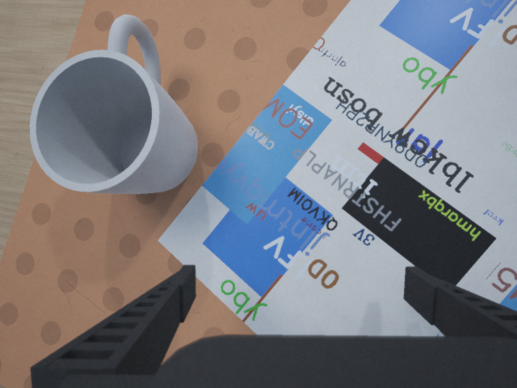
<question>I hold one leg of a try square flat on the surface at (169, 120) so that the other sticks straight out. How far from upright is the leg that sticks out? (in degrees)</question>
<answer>88 degrees</answer>
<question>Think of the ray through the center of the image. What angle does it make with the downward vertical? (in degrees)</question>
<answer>11 degrees</answer>
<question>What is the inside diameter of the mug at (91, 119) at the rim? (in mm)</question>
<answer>66 mm</answer>
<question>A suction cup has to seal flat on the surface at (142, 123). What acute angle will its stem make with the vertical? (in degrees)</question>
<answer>0 degrees</answer>
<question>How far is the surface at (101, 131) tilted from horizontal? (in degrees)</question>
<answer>84 degrees</answer>
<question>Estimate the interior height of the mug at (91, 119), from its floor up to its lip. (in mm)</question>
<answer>62 mm</answer>
